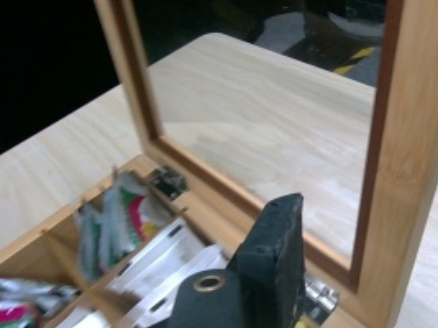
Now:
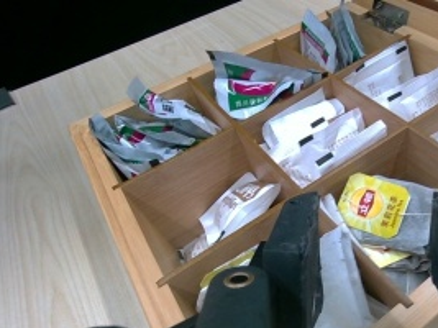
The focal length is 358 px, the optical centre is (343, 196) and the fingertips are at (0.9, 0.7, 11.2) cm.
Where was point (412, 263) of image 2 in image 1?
out of view
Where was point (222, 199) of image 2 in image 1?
out of view
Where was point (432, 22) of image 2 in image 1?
[204, 191]
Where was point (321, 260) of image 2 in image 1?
out of view
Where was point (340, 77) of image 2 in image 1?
[99, 289]
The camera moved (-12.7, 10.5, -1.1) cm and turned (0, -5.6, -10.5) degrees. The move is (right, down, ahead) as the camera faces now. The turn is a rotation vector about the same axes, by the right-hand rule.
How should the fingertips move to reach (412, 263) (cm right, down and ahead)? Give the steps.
Same point in image 1: out of view, so can't triangulate
Estimated depth ≈ 17.2 cm
Right of the camera = (x − centre x) × depth ÷ focal length = (412 − 343) × 17.2 ÷ 358 = 3.3 cm
Down from the camera = (y − centre y) × depth ÷ focal length = (263 − 196) × 17.2 ÷ 358 = 3.2 cm
From the fingertips = (right, down, depth) − fingertips = (3.3, 3.2, 17.2) − (0.9, 0.7, 11.2) = (2.4, 2.5, 6.0) cm
Between the fingers? no
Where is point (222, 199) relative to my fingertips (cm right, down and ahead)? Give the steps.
Same point in image 1: out of view, so can't triangulate
Estimated depth ≈ 21.7 cm
Right of the camera = (x − centre x) × depth ÷ focal length = (222 − 343) × 21.7 ÷ 358 = -7.3 cm
Down from the camera = (y − centre y) × depth ÷ focal length = (199 − 196) × 21.7 ÷ 358 = 0.2 cm
From the fingertips = (right, down, depth) − fingertips = (-7.3, 0.2, 21.7) − (0.9, 0.7, 11.2) = (-8.2, -0.5, 10.5) cm
Between the fingers? no
